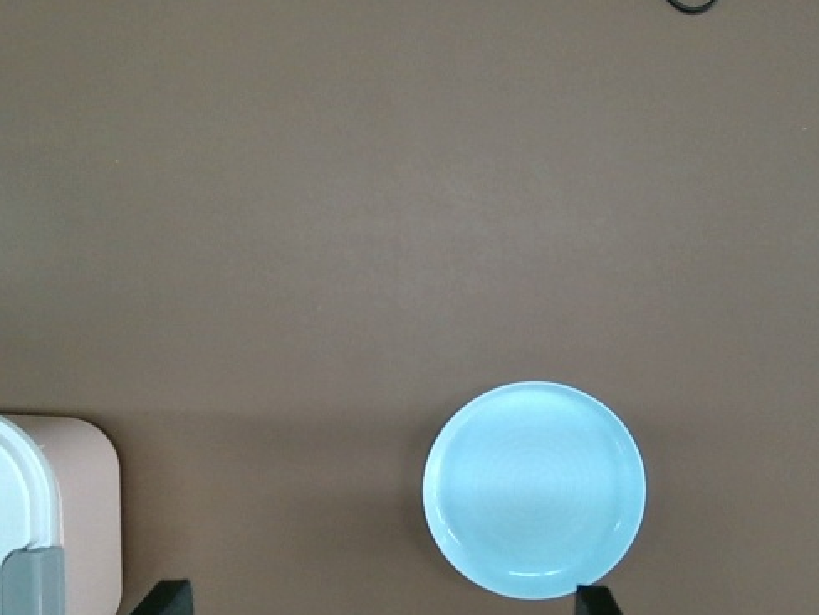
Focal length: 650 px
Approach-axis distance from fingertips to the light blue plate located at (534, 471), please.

About 38.1cm along the axis.

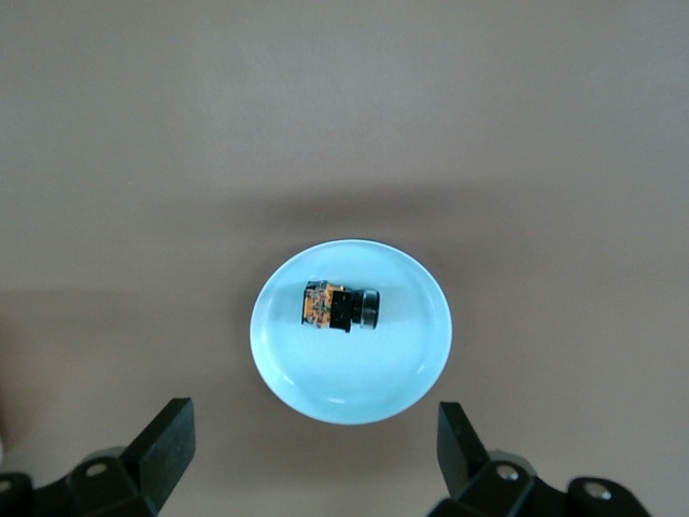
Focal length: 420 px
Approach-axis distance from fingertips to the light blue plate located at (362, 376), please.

About 24.1cm along the axis.

